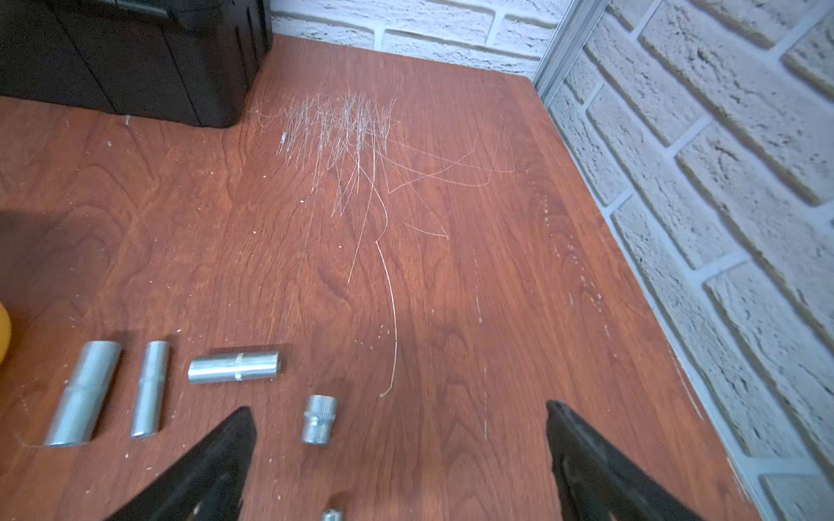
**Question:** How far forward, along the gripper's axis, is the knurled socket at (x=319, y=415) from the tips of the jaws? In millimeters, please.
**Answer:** approximately 46 mm

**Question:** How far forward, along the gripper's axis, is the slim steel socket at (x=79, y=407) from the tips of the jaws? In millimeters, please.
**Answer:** approximately 36 mm

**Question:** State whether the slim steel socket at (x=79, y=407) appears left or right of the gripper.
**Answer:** left

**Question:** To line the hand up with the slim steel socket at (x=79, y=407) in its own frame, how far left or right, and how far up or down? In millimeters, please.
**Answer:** 166 mm left, 42 mm down

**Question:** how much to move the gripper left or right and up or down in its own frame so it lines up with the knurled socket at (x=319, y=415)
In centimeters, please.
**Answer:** 4.9 cm left, 5.8 cm down

